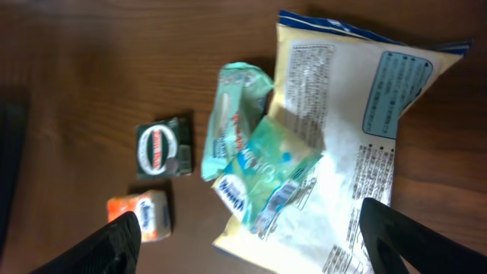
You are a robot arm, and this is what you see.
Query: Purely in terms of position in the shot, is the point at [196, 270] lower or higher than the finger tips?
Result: In the shot, the point at [196, 270] appears lower than the finger tips.
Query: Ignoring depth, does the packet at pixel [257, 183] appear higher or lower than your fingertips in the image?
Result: In the image, the packet at pixel [257, 183] appears higher than the fingertips.
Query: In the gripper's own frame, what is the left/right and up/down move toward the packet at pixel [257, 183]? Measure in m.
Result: Shift 0.011m right and 0.030m down.
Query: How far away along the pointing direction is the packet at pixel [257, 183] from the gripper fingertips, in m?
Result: Close to 0.070m.
